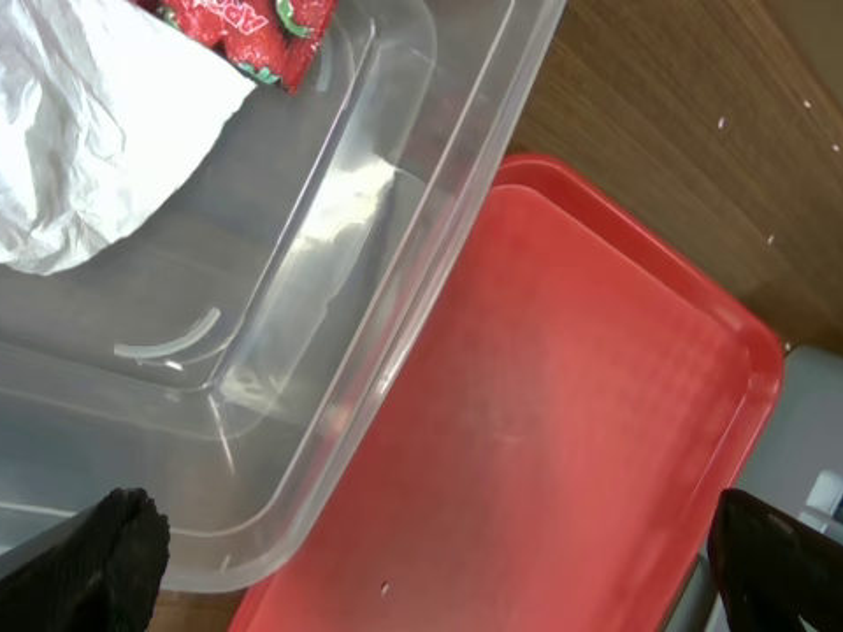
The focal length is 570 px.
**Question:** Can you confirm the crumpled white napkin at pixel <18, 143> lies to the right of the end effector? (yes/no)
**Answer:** No

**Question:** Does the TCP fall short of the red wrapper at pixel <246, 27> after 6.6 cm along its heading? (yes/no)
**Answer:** Yes

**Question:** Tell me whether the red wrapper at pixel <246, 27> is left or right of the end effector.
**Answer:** Going by the photo, left.

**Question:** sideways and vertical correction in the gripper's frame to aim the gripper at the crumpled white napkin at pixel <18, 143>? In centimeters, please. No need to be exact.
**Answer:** Move 11 cm to the left and 5 cm up.

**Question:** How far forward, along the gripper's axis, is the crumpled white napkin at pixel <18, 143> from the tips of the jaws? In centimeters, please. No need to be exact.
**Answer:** 9 cm along the approach axis.

